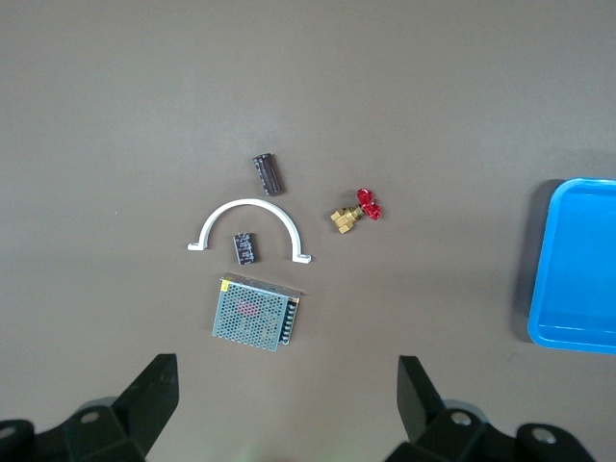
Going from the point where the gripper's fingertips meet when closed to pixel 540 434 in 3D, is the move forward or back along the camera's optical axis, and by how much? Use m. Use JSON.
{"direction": "back", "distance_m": 0.069}

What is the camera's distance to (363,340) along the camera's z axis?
24.83 inches

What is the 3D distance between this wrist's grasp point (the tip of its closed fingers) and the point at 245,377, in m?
0.541

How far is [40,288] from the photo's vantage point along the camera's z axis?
662 millimetres

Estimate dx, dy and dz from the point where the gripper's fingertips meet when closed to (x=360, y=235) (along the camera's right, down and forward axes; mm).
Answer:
(90, -62, 437)

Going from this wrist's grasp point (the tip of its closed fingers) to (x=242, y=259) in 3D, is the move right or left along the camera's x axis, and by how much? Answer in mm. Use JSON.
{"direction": "left", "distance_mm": 100}

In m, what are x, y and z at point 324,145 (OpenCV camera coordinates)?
(0.021, -0.139, 0.583)

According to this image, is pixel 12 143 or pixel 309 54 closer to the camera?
pixel 309 54

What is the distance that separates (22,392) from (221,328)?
43.3 centimetres

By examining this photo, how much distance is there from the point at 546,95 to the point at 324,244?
398 mm

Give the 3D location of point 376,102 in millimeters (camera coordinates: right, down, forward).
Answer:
(100, -202, 566)

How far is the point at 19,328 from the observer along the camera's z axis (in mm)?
678

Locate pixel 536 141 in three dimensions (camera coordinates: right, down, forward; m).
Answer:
(0.339, -0.140, 0.557)

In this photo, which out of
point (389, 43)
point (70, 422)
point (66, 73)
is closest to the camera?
point (70, 422)

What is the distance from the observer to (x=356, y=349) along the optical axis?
634 millimetres

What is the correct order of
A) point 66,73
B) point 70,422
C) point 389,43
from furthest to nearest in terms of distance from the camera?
point 66,73 > point 389,43 > point 70,422

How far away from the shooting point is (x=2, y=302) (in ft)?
2.204

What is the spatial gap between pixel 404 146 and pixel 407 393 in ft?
1.613

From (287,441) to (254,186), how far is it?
462mm

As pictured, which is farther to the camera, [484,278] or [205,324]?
[205,324]

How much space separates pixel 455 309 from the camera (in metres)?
0.609

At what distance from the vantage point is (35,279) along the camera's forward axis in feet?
2.165

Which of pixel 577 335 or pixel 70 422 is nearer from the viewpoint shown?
pixel 70 422

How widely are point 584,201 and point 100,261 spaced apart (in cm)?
79.3

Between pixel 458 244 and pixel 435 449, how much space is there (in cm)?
54.5

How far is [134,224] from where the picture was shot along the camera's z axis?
24.77 inches

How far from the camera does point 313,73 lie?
0.566 metres
